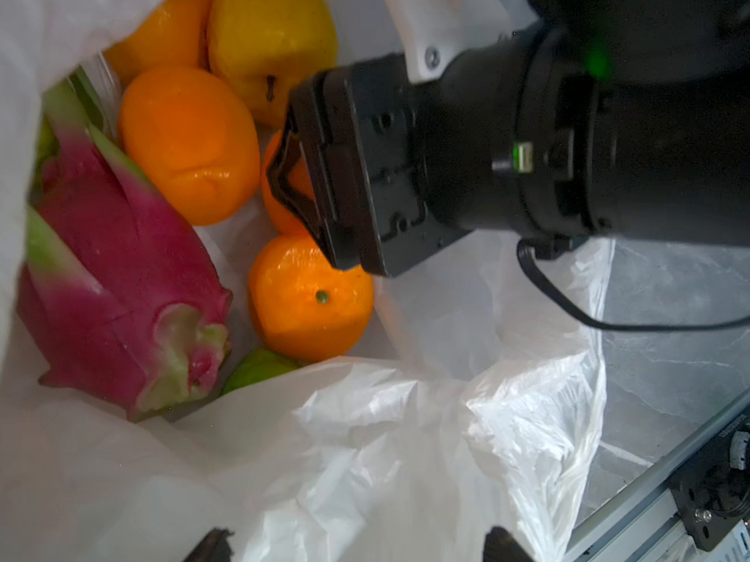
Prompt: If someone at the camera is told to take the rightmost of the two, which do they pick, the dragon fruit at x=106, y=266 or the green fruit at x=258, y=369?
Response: The green fruit

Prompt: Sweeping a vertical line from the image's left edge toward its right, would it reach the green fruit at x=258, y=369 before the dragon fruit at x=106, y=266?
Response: No

